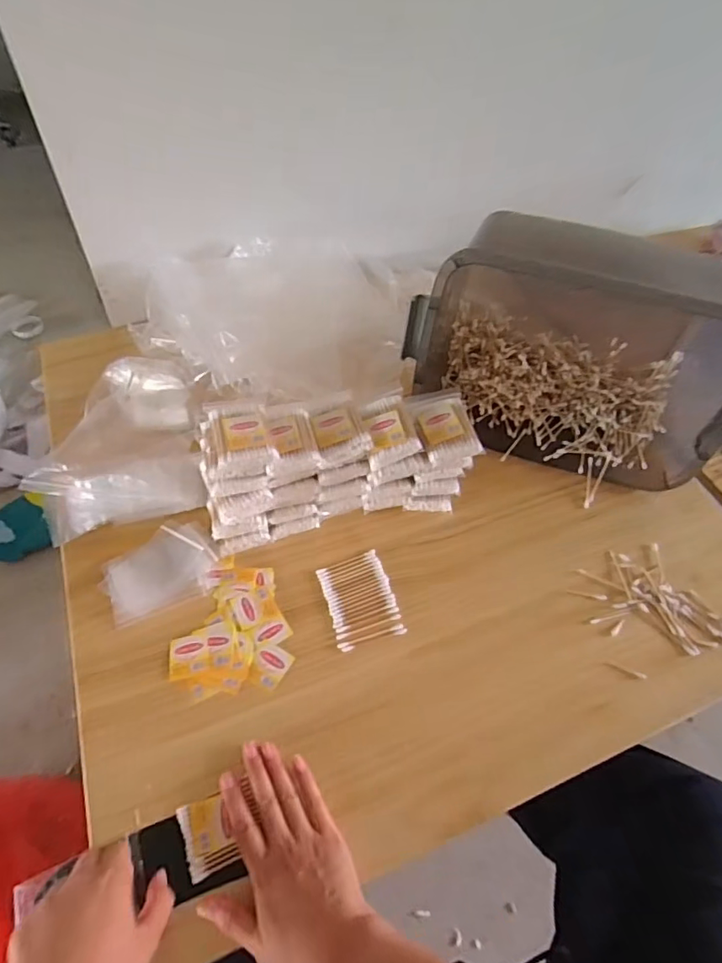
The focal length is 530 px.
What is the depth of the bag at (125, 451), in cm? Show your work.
Edge pixels: (114, 361), (114, 524)
Physical span ≈ 20.3 cm
Span in the image = 524 − 361 = 163 px
Depth = focal length × physical span / span in the image = 530 × 20.3 / 163 = 66.0 cm
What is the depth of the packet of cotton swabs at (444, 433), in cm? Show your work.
Edge pixels: (426, 394), (455, 463)
Physical span ≈ 8.4 cm
Span in the image = √((455 − 426)² + (463 − 394)²) = 75 px
Depth = focal length × physical span / span in the image = 530 × 8.4 / 75 = 59.4 cm
